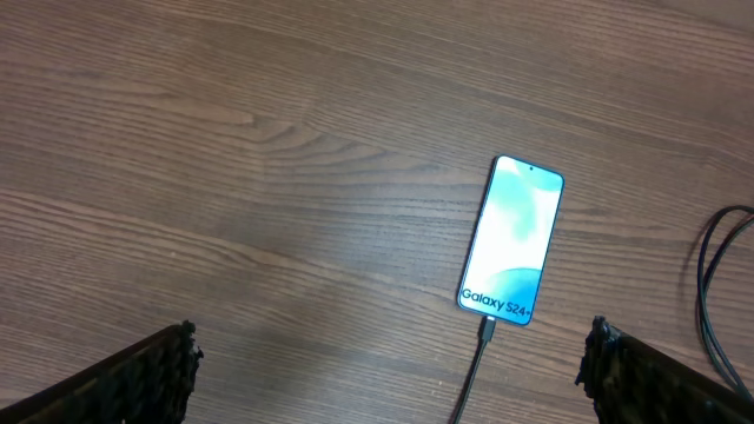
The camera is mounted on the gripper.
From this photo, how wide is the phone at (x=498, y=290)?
around 7 centimeters
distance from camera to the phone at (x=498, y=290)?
around 37 centimeters
